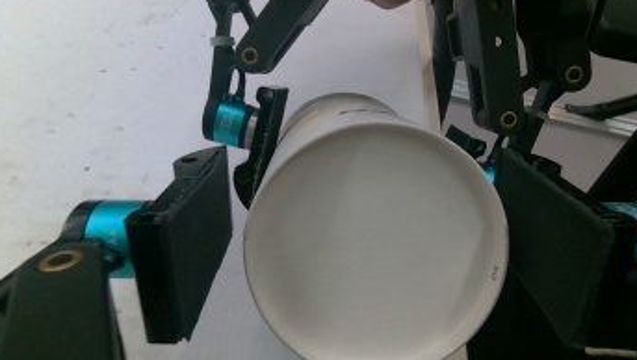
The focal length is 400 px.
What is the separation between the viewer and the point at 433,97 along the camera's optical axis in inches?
11.56

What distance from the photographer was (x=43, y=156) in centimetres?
22.9

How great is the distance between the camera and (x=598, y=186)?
1.507 ft

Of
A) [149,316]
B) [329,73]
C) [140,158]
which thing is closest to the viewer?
[149,316]

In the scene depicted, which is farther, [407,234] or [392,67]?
[392,67]

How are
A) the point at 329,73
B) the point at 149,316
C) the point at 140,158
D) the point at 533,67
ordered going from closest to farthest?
the point at 149,316, the point at 533,67, the point at 140,158, the point at 329,73

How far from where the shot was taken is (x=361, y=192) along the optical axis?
0.075 meters

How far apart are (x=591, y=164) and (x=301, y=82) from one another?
1050mm

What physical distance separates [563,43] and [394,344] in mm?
99

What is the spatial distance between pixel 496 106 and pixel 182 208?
9.7cm

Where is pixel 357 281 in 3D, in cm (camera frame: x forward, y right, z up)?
(7.8, 0.8, -1.9)

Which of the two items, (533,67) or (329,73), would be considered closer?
(533,67)

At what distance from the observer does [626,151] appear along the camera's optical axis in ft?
1.376

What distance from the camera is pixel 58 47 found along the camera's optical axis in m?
0.280

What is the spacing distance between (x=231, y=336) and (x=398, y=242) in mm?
135

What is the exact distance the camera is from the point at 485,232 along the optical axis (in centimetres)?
7.8

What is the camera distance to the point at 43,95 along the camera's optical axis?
0.254 m

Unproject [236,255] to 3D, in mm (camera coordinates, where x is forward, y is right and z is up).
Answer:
(208, -42, -38)

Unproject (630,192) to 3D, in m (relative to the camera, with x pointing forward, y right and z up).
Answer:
(0.435, 0.344, -0.013)

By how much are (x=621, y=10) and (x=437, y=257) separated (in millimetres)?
339

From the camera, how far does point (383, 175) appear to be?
0.246 ft

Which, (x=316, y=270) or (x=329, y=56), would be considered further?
(x=329, y=56)

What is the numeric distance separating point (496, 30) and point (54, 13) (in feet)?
1.054
